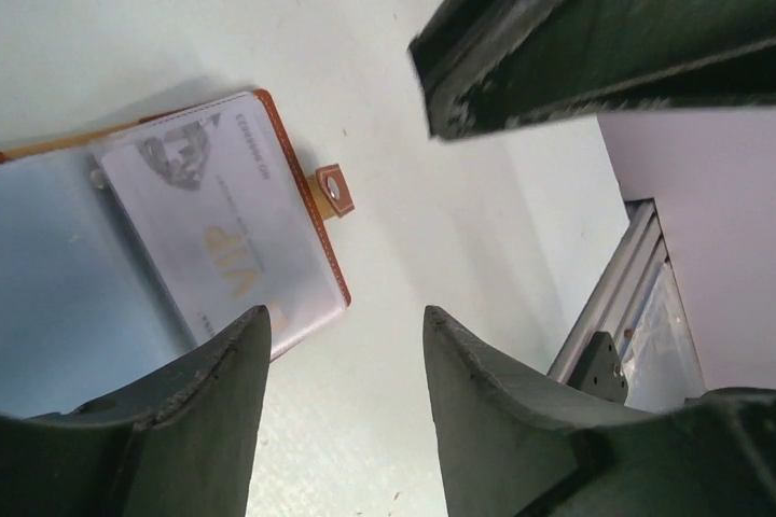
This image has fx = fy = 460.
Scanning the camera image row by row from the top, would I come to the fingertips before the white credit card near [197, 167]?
No.
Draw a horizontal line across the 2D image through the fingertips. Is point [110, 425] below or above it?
Point [110, 425] appears below the fingertips in the 2D image.
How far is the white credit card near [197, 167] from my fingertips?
7.3 centimeters from the fingertips.
